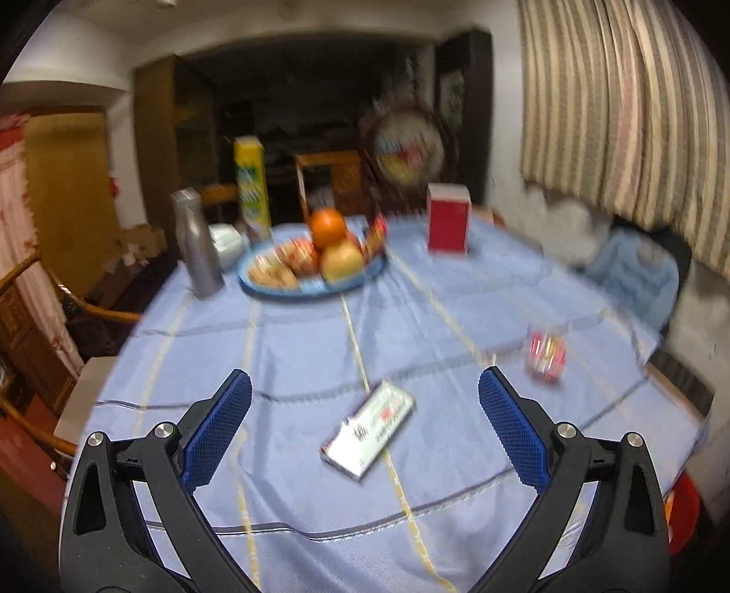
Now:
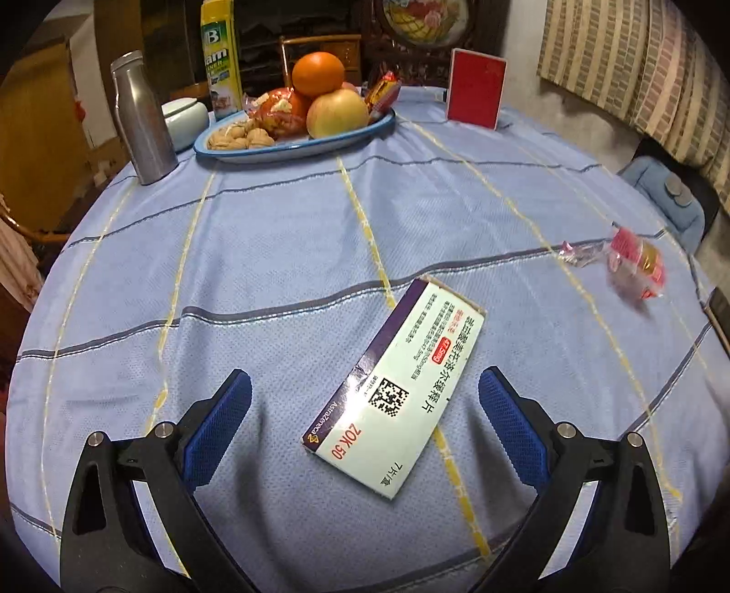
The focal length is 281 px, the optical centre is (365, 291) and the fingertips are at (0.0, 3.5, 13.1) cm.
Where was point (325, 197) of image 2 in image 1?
[334, 330]
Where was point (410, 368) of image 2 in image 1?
[370, 421]
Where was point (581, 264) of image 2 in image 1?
[501, 363]
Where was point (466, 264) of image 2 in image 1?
[414, 371]
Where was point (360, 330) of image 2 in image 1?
[350, 407]
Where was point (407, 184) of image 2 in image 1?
[386, 322]
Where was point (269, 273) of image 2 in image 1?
[302, 376]
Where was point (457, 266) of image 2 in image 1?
[408, 373]
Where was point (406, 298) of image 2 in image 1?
[372, 391]
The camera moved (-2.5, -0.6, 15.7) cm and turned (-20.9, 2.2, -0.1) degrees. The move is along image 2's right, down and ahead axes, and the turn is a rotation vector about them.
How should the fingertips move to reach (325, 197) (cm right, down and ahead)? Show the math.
Match in image 1: (334, 330)
Lens distortion: too large to triangulate
Estimated depth: about 23.9 cm
Right of the camera: about -3.6 cm
Down from the camera: about -8.4 cm
From the fingertips = (right, down, depth) - fingertips = (-3.6, -8.4, 23.9) - (0.0, 3.5, 13.1) = (-3.6, -11.9, 10.8) cm
Would the fingertips close on that exact spot? no
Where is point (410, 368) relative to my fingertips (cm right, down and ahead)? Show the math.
Match in image 1: (370, 421)
Lens distortion: too large to triangulate
Estimated depth: about 11.7 cm
Right of the camera = (x - centre x) * depth / focal length = (410 - 365) * 11.7 / 281 = 1.9 cm
Down from the camera = (y - centre y) * depth / focal length = (368 - 291) * 11.7 / 281 = 3.2 cm
From the fingertips = (right, down, depth) - fingertips = (1.9, 3.2, 11.7) - (0.0, 3.5, 13.1) = (1.9, -0.3, -1.4) cm
Would the fingertips close on that exact spot? yes
